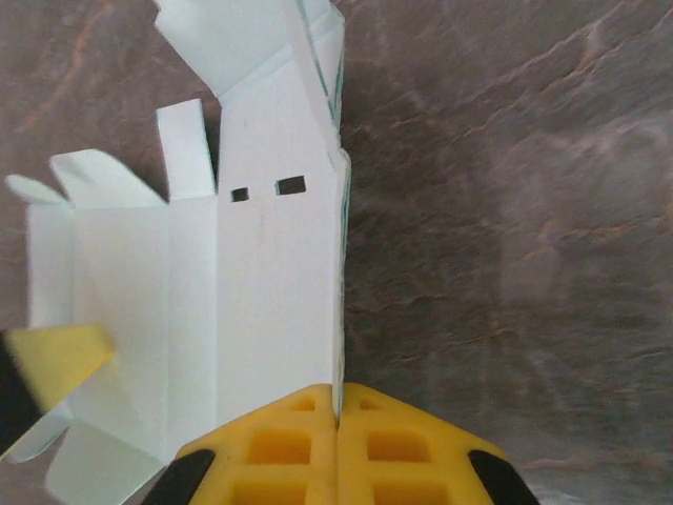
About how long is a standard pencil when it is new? A new standard pencil is about 19 centimetres long.
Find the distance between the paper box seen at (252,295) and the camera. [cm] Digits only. 17.5
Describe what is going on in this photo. Yellow gripper fingers are pinching the edge of an unfolded, pale cardboard box with several flaps. The box lies on a dark grey-brown surface with a marbled, veined pattern. Another yellow and black piece is partly visible at the left edge.
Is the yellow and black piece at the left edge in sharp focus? No, it looks blurry.
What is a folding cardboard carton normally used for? It is normally used for packaging and holding a product.
